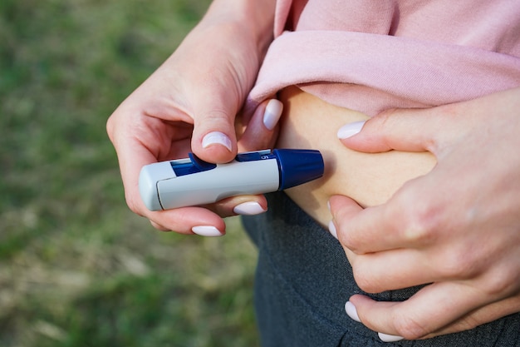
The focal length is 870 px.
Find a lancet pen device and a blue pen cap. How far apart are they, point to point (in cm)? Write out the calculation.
Lancet pen device: pixel (225, 177), depth ≈ 39.3 cm
Blue pen cap: pixel (298, 166), depth ≈ 39.7 cm
Difference in the image plane ≈ 3.4 cm
Depth difference = 39.7 - 39.3 = 0.4 cm
Distance = √(difference in the image plane² + depth difference²) = √(3.4² + 0.4²) = 3.4 cm
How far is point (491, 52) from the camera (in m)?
0.367
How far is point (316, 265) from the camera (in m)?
0.425
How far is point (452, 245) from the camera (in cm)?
34.2
